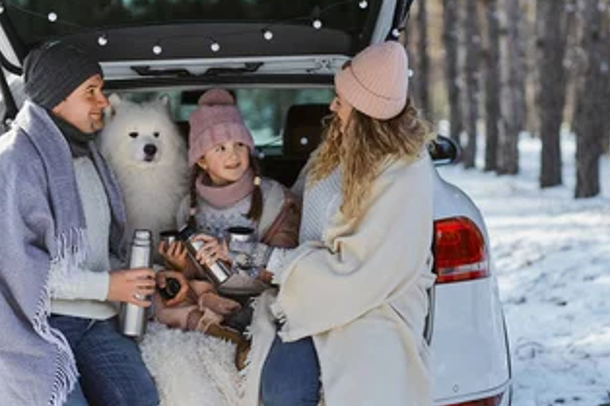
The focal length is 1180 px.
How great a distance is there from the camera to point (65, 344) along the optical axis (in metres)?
3.67

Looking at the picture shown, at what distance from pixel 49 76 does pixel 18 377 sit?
3.18ft

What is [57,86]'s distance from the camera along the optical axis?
3860 mm

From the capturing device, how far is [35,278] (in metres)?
3.62

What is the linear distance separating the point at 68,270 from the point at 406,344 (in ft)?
3.54

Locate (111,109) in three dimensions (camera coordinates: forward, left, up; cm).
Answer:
(413, 66, 32)

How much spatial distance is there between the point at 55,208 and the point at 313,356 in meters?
0.93

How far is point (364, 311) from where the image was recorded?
12.1 feet

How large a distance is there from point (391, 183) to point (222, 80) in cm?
157

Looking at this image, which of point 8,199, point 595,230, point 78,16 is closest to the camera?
point 8,199

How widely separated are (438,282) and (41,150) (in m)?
1.35

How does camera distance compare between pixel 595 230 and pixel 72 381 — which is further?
pixel 595 230

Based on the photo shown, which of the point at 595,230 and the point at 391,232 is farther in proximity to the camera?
the point at 595,230

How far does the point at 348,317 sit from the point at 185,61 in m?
1.52

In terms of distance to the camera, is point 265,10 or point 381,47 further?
point 265,10

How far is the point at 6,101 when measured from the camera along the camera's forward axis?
4.63 meters

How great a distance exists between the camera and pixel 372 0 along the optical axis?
452cm

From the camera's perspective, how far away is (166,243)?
13.0ft

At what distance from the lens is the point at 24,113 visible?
12.5ft

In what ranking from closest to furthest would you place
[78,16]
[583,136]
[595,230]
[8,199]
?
1. [8,199]
2. [78,16]
3. [595,230]
4. [583,136]

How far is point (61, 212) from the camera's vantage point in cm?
370

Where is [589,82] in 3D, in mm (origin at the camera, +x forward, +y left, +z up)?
(16120, -3899, 1651)

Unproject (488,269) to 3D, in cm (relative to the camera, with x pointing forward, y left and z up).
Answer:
(407, -64, -23)
